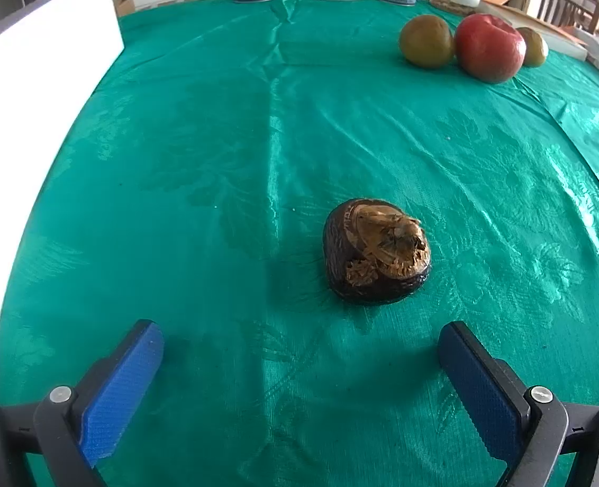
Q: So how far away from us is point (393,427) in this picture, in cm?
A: Close to 9.4 centimetres.
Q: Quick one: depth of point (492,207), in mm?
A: About 148 millimetres.
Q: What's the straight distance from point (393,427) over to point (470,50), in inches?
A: Around 10.9 inches.
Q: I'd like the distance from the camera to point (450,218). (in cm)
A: Estimated at 14.4 centimetres.
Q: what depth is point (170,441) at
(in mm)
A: 90 millimetres or so.
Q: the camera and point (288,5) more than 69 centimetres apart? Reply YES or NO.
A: NO
